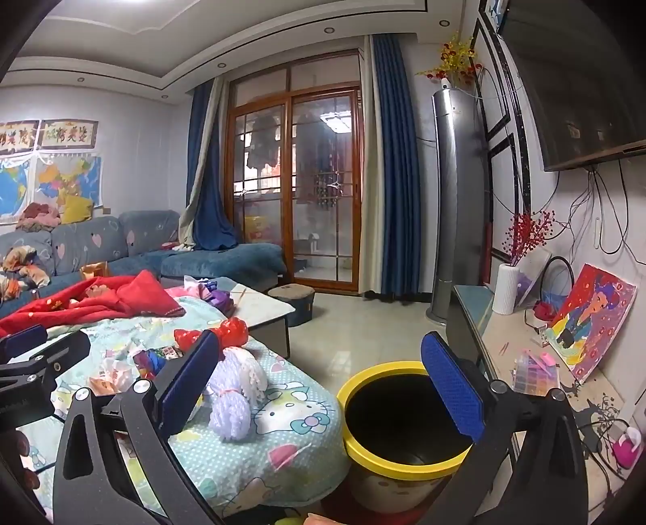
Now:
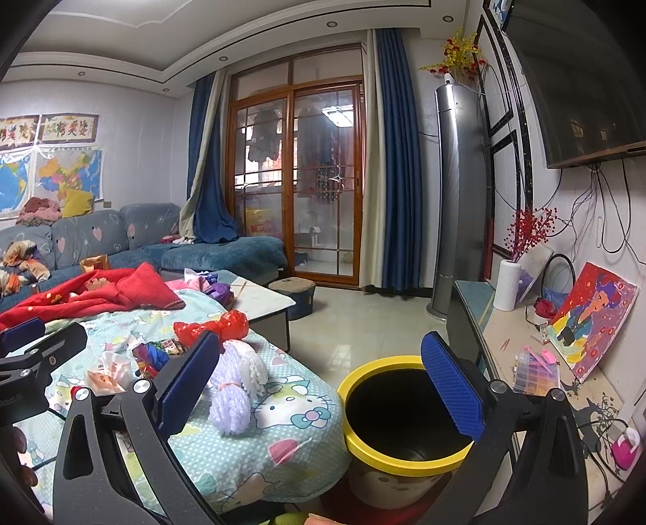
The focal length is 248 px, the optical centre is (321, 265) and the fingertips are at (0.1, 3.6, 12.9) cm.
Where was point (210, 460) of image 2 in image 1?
[211, 465]
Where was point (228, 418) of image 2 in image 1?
[228, 425]
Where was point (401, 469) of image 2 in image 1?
[401, 473]
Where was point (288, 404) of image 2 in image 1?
[287, 410]
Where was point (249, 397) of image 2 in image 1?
[249, 403]
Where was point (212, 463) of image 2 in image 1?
[212, 468]
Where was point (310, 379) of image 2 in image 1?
[309, 386]
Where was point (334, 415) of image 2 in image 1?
[333, 420]
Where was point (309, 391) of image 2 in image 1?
[308, 397]
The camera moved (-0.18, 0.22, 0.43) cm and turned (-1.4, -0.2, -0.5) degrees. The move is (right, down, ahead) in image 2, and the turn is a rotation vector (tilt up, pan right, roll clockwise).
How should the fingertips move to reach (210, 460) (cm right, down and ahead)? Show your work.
Match in image 1: (211, 465)
Lens distortion: too large to triangulate
Depth ≈ 17.3 cm
Right of the camera ≈ -11.1 cm
Down from the camera ≈ 19.7 cm
Offset = (right, down, depth) - fingertips = (-11.1, 19.7, 17.3) - (0.1, 3.6, 12.9) = (-11.2, 16.1, 4.4) cm
If I closed now, would that point be between the fingertips? no
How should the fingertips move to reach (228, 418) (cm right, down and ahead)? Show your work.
Match in image 1: (228, 425)
Lens distortion: too large to triangulate
Depth ≈ 21.1 cm
Right of the camera ≈ -9.7 cm
Down from the camera ≈ 16.1 cm
Offset = (right, down, depth) - fingertips = (-9.7, 16.1, 21.1) - (0.1, 3.6, 12.9) = (-9.8, 12.5, 8.2) cm
If I closed now, would that point be between the fingertips? no
